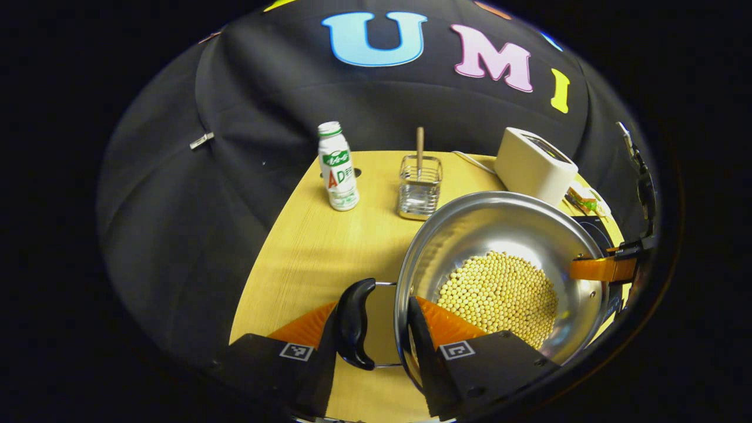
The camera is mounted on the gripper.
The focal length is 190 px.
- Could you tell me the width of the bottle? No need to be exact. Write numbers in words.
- Sixty millimetres.
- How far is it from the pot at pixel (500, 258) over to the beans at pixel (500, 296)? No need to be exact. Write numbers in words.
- Sixty-one millimetres.
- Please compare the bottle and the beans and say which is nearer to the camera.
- The beans.
